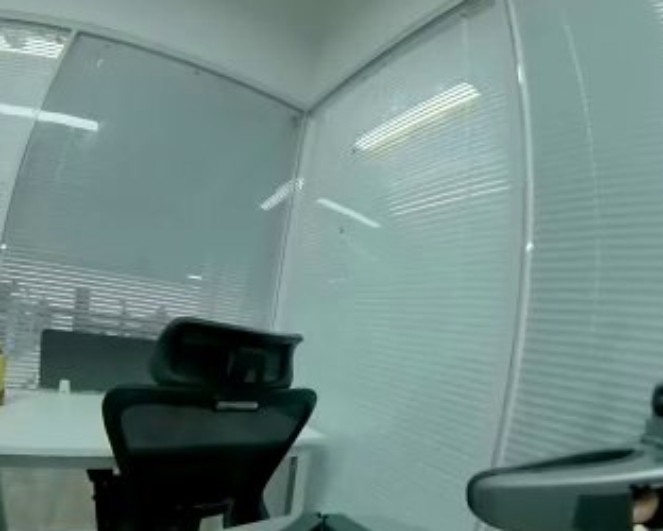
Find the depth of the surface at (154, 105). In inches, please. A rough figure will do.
around 58 in

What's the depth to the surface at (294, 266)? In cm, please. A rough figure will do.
around 161 cm

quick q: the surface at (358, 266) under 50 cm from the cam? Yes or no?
no

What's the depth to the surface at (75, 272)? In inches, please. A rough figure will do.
around 46 in

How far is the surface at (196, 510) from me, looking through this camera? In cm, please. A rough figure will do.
around 61 cm

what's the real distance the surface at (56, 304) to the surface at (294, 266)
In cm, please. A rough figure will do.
around 109 cm

